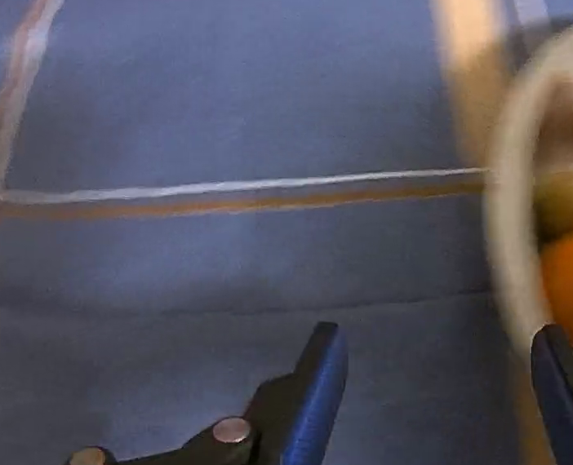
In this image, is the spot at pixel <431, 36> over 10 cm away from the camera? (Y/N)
Y
